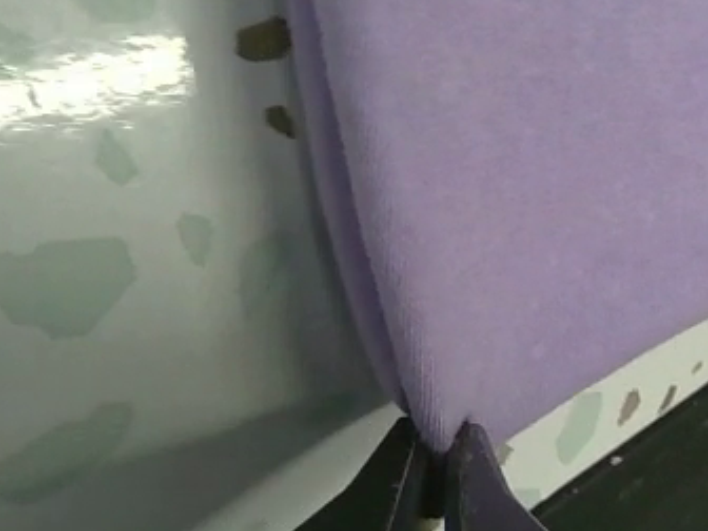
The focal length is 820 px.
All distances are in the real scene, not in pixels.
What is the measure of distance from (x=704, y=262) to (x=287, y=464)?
109mm

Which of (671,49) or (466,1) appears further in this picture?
(671,49)

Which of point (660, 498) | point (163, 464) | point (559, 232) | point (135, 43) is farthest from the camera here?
point (660, 498)

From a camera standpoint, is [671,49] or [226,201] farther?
[671,49]

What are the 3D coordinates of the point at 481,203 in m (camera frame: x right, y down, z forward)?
(0.023, -0.011, 0.146)

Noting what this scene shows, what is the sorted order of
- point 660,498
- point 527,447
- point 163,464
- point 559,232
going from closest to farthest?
point 163,464 → point 559,232 → point 527,447 → point 660,498

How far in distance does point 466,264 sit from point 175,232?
5.1 cm

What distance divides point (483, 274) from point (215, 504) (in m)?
0.06

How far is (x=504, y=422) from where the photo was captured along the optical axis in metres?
0.16

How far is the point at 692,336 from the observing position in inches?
9.13

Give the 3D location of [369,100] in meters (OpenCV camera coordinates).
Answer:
(0.003, -0.025, 0.129)

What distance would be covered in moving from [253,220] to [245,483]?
0.161ft

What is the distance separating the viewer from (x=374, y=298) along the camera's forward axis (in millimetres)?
143

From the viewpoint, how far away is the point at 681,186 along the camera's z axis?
6.95 inches

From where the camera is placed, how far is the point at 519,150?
149 millimetres

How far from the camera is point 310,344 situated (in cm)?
14.8

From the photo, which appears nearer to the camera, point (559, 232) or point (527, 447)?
point (559, 232)

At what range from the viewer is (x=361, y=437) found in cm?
16.3

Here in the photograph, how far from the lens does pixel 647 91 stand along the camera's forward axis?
16.4 cm

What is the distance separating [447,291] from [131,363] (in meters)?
0.05

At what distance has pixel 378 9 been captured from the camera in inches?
4.93

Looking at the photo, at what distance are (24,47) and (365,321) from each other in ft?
0.22

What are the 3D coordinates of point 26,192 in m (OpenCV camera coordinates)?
(-0.041, -0.009, 0.113)
